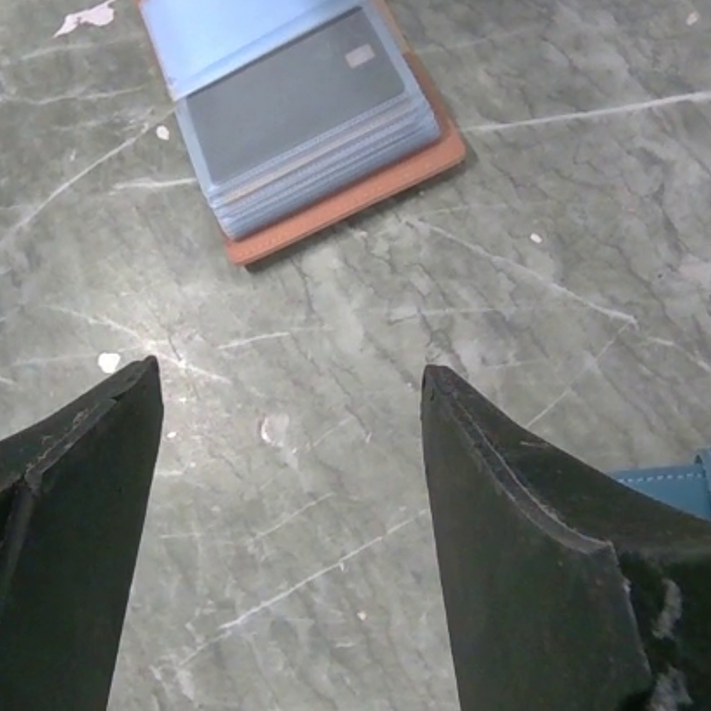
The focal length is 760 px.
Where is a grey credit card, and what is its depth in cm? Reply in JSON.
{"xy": [325, 79], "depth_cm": 30.8}
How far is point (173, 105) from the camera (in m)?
0.35
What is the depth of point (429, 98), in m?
0.31
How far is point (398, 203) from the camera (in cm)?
30.7
